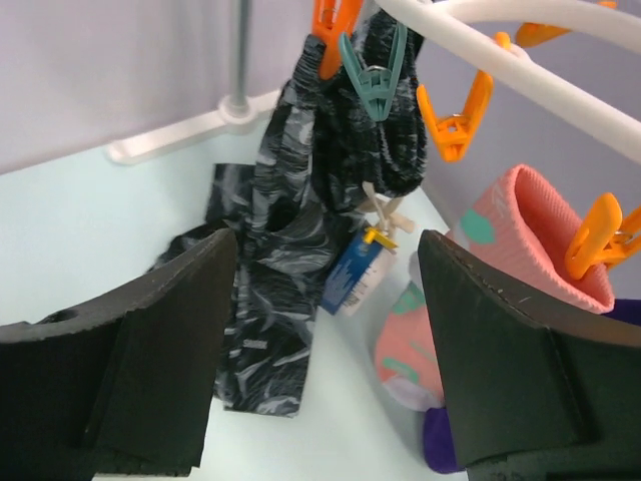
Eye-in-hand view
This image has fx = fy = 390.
**Question:** Determine the distance from the orange peg @ (599, 235) to the spot at (350, 25). Give it in cm. Roughly is fine.
**Answer:** roughly 16 centimetres

**Question:** Can you tell how far the spot at (389, 239) is from the camera, in cm? Roughly is fine.
**Answer:** roughly 42 centimetres

**Question:** Tell me how far into the scene the orange peg @ (599, 235) sits, measured from the camera. Give it in cm. Roughly is fine.
**Answer:** roughly 17 centimetres

**Question:** Depth of the spot at (325, 262) from the viewer, in cm? Roughly is fine.
**Answer:** roughly 48 centimetres

